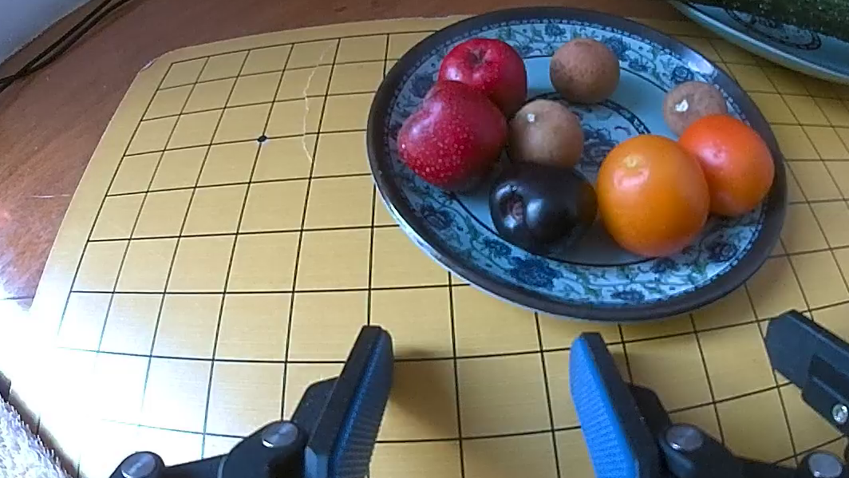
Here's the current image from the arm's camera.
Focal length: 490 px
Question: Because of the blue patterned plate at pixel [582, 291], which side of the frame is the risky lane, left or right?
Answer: right

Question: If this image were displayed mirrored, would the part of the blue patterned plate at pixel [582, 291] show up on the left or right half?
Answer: left

